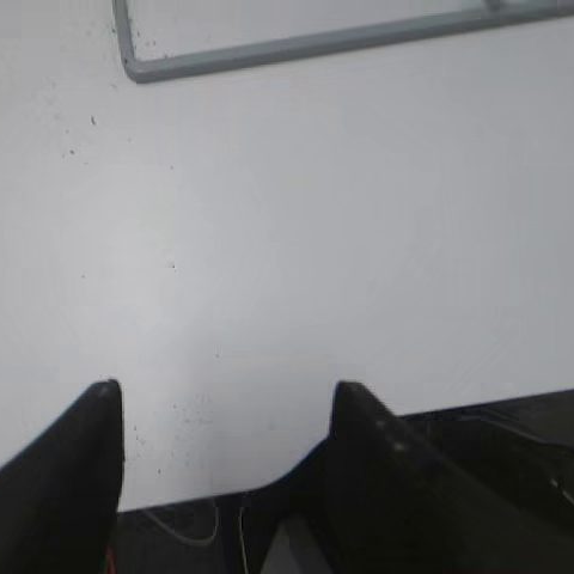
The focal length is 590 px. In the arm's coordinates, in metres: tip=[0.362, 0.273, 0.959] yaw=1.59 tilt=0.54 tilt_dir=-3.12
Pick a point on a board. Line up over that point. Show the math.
Board: pixel (142, 68)
Going straight down, the gripper lands at: (220, 399)
Offset right in the picture ≈ -0.046 m
Offset up in the picture ≈ 0.187 m
Picture right, in the arm's axes = (cos(yaw), sin(yaw)) = (cos(1.59), sin(1.59)) = (-0.019, 1.000)
Picture up, in the arm's axes = (-sin(yaw), cos(yaw)) = (-1.000, -0.019)
Move = offset right × picture right + offset up × picture up = -0.046 × (-0.019, 1.000) + 0.187 × (-1.000, -0.019) = (-0.186, -0.050) m
Target = tip + move = (0.362, 0.273) + (-0.186, -0.050) = (0.176, 0.223) m
Length of the move = √((-0.186)² + (-0.050)²) = 0.193 m
Already lined up (within 0.02 m)? 0.193 ≥ 0.02, so no
